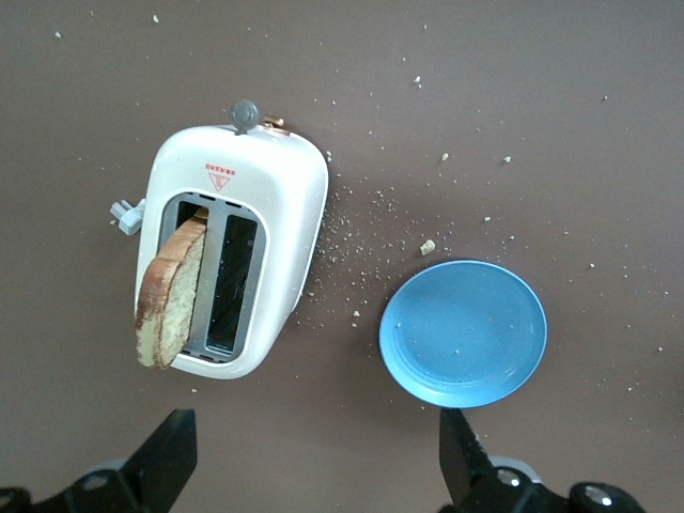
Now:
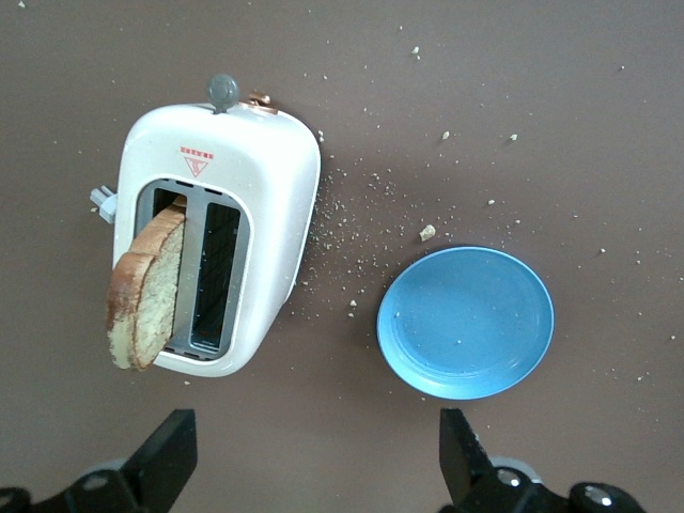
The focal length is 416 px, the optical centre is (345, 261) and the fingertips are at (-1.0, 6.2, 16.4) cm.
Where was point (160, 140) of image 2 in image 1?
[187, 158]
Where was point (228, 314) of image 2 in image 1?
[242, 319]
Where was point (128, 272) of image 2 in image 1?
[158, 275]
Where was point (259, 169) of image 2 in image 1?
[275, 185]
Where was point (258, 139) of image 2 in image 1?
[275, 158]
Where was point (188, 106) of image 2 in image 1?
[213, 127]
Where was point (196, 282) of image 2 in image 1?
[213, 288]
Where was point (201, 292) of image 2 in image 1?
[217, 298]
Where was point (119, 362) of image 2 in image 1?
[143, 360]
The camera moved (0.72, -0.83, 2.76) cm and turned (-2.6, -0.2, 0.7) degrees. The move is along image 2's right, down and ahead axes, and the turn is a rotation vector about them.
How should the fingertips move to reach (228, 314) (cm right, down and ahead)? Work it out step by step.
In image 1: (242, 319)
Lens distortion: small
Without the rotation = (242, 319) rotated by (2.6, 0.2, -0.7) degrees = (245, 301)
Parallax in x = 245 − 228 = 17 px
Pixels from centre = 245 − 345 = -100 px
Depth = (focal length × move right − pixels from centre × move ahead) / parallax = (416 × 0.72 − (-100) × 2.76) / 17 = (299.52 − (-276)) / 17 = 575.52 / 17 = 33.9 cm
Right of the camera = (x − centre x) × depth / focal length = (228 − 345) × 33.9 / 416 = -9.5 cm
Down from the camera = (y − centre y) × depth / focal length = (314 − 261) × 33.9 / 416 = 4.3 cm
From the fingertips = (right, down, depth) − fingertips = (-9.5, 4.3, 33.9) − (-1.0, 6.2, 16.4) = (-8.5, -1.9, 17.5) cm
Between the fingers? no
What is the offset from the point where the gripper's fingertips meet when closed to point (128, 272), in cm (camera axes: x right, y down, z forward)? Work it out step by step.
In image 1: (158, 275)
Lens distortion: small
Without the rotation = (158, 275) rotated by (2.6, 0.2, -0.7) degrees = (160, 258)
Parallax in x = 160 − 128 = 32 px
Pixels from centre = 160 − 345 = -185 px
Depth = (focal length × move right − pixels from centre × move ahead) / parallax = (416 × 0.72 − (-185) × 2.76) / 32 = (299.52 − (-510.6)) / 32 = 810.12 / 32 = 25.3 cm
Right of the camera = (x − centre x) × depth / focal length = (128 − 345) × 25.3 / 416 = -13.2 cm
Down from the camera = (y − centre y) × depth / focal length = (272 − 261) × 25.3 / 416 = 0.7 cm
From the fingertips = (right, down, depth) − fingertips = (-13.2, 0.7, 25.3) − (-1.0, 6.2, 16.4) = (-12.2, -5.5, 8.9) cm
Between the fingers? no
